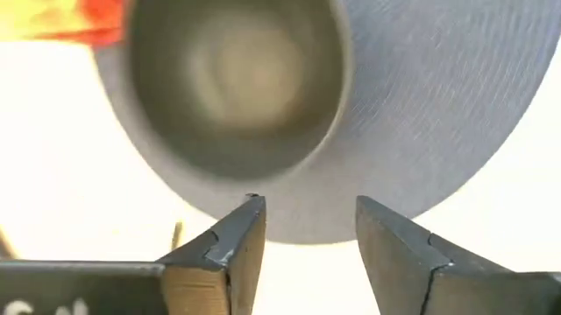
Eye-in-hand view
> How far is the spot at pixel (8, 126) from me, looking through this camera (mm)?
It's about 356 mm away.
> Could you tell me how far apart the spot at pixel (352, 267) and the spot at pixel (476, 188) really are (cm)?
Around 12.2 cm.
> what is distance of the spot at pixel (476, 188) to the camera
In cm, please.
Its depth is about 21.4 cm.
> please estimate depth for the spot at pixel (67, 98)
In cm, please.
Its depth is about 31.6 cm.
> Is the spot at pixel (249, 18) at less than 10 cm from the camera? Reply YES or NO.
NO
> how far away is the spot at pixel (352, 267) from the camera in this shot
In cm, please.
It's roughly 26.0 cm from the lens.
